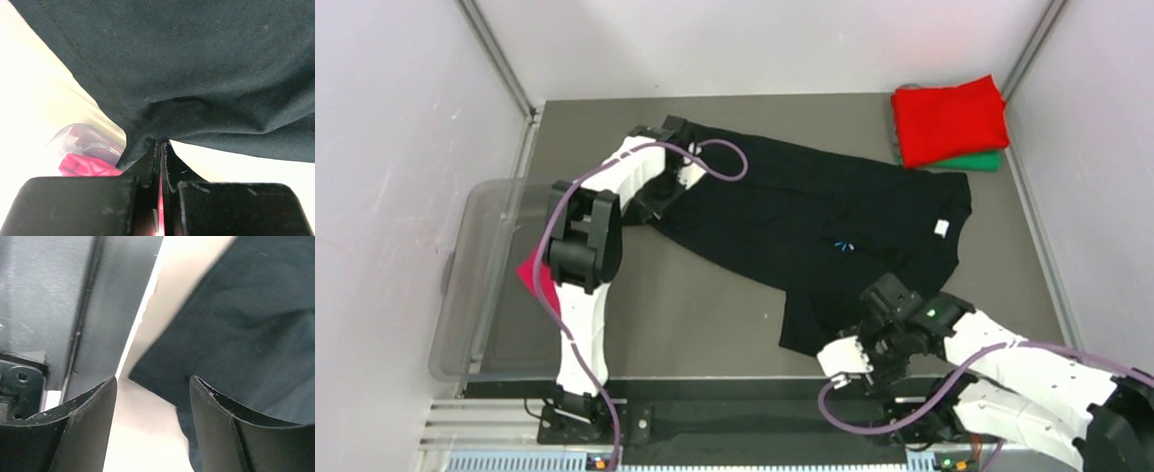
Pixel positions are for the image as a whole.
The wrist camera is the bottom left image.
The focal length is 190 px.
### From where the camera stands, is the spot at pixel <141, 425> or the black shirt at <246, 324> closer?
the black shirt at <246, 324>

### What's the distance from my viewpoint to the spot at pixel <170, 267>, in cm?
roughly 12.9cm

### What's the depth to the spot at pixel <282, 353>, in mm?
roughly 171mm

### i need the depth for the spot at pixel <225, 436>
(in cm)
roughly 7.5cm

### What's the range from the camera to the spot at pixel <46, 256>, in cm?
roughly 11.2cm

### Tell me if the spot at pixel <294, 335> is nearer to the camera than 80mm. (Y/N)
N

